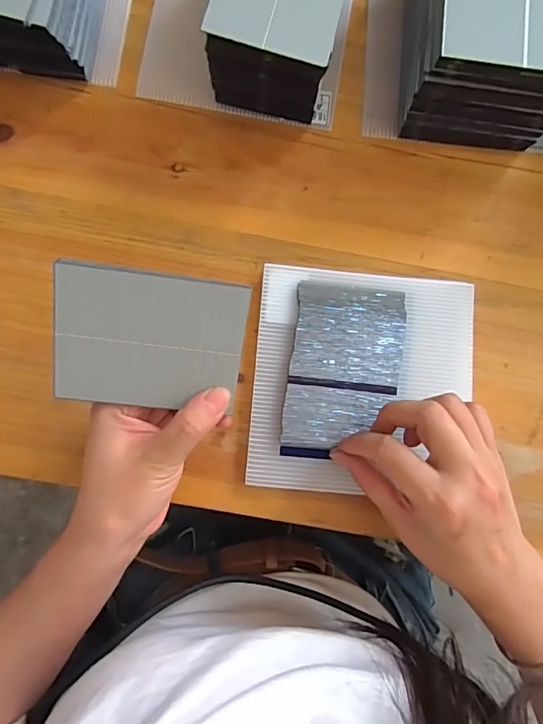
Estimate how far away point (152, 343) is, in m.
0.249
